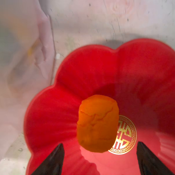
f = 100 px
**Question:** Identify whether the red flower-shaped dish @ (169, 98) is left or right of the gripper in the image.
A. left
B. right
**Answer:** B

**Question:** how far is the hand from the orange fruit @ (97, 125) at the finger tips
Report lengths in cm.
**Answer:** 2 cm

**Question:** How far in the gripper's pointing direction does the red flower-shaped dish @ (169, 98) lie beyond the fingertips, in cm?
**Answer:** 6 cm

